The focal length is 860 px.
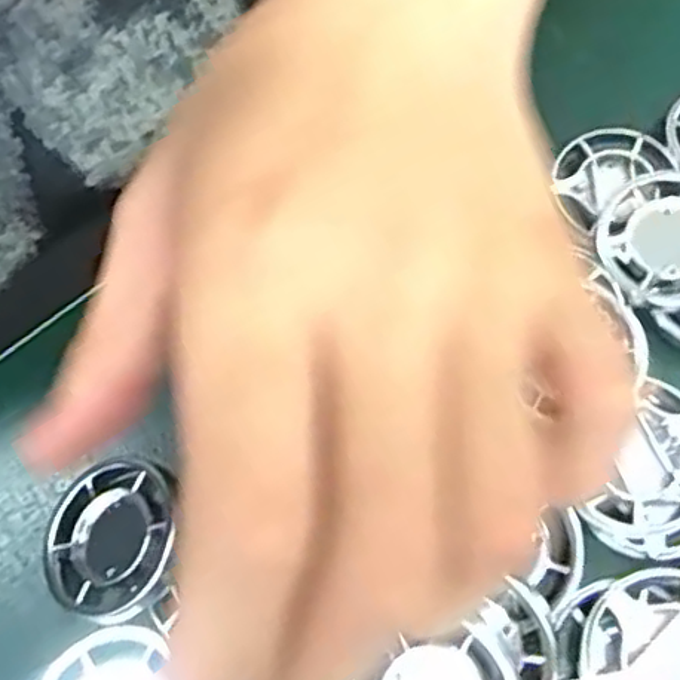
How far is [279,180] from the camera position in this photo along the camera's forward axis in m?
0.140

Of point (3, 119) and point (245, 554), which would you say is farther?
point (3, 119)

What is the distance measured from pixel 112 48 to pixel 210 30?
37 millimetres

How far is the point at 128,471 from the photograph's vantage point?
0.224 m

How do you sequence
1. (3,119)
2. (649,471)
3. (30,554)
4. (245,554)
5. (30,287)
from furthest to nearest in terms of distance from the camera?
(30,287) > (3,119) > (30,554) > (649,471) > (245,554)

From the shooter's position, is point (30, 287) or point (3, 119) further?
point (30, 287)

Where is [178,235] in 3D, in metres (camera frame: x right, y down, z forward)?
(-0.028, -0.018, 0.151)

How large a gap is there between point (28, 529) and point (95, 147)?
0.132m

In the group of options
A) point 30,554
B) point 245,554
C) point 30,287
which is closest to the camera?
point 245,554

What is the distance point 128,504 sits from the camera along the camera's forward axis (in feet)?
0.723

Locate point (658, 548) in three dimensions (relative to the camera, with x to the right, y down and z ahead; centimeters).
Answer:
(7.8, 5.1, 20.9)

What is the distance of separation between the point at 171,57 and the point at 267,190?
0.188 meters

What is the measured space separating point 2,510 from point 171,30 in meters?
0.169

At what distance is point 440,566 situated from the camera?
13.1 centimetres

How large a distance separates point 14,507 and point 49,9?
15.7 cm

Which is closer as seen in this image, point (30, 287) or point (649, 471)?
point (649, 471)

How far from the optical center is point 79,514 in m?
0.225

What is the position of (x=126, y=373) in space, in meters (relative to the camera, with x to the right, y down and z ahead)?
(-0.042, 0.006, 0.175)

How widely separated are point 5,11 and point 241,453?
8.24 inches

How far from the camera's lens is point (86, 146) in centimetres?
29.8

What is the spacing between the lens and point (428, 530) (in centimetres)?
13.0

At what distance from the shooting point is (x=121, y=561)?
0.217 m

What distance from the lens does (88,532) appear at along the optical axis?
222mm
